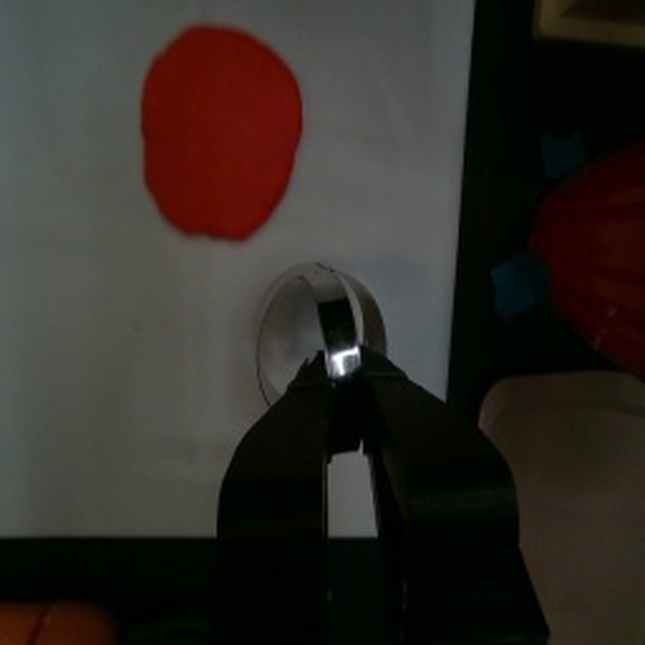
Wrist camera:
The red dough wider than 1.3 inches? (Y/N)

Y

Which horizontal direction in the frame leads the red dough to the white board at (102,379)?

left

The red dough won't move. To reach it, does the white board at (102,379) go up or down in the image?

up

